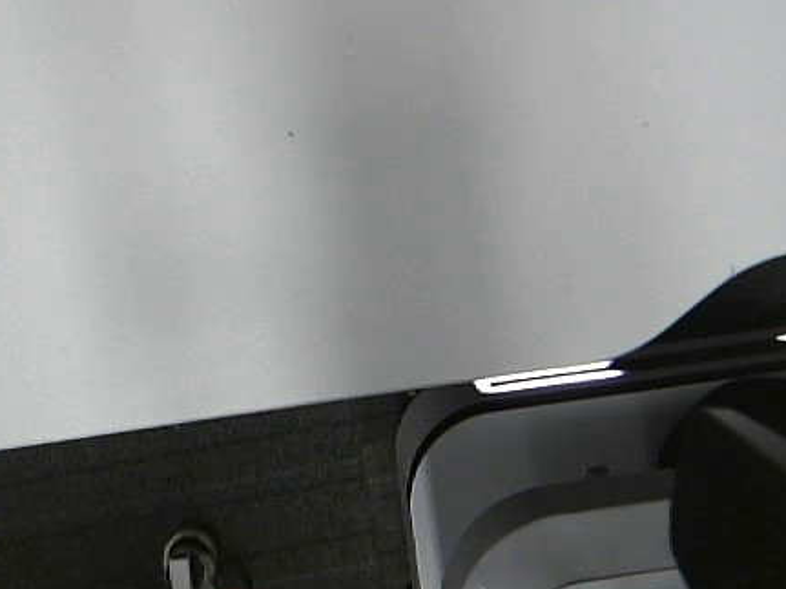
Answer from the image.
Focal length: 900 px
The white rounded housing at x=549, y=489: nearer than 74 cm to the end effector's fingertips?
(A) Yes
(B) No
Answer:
A
